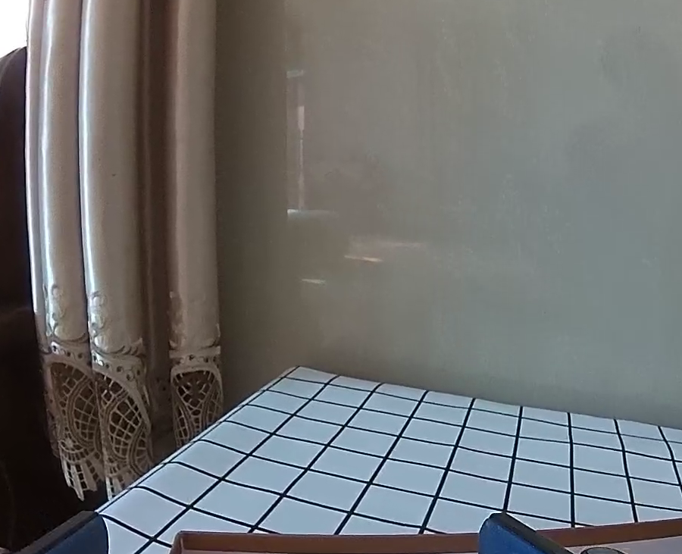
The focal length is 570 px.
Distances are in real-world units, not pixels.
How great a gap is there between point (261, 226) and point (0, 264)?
1.037ft

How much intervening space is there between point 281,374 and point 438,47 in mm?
398

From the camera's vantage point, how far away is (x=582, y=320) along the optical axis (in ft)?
1.715

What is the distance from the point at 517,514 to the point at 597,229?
296 mm

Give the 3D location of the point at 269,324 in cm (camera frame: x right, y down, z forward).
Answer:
(-8.1, 5.4, 63.9)

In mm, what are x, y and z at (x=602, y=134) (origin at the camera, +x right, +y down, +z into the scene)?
(251, -146, 496)

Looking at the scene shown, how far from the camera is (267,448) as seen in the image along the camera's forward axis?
422 millimetres

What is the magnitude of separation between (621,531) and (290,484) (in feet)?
0.724

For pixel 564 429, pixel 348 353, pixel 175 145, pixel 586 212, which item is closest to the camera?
pixel 564 429

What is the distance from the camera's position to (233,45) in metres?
0.612

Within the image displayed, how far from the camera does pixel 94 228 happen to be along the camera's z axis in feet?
1.689

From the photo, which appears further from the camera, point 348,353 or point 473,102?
point 348,353

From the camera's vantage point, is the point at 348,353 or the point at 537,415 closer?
the point at 537,415

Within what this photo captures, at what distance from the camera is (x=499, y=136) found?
0.531 meters

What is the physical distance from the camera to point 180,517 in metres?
0.320

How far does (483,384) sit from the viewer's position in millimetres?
563

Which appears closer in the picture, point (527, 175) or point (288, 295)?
point (527, 175)

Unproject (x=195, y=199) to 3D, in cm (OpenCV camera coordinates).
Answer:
(-14.6, -8.2, 56.5)

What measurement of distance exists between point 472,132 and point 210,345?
0.354 metres

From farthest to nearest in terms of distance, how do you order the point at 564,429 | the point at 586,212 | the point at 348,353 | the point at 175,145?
the point at 348,353
the point at 175,145
the point at 586,212
the point at 564,429

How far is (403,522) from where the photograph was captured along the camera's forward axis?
32.9cm

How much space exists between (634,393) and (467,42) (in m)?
0.385

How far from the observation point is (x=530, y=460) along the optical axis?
41.6 cm
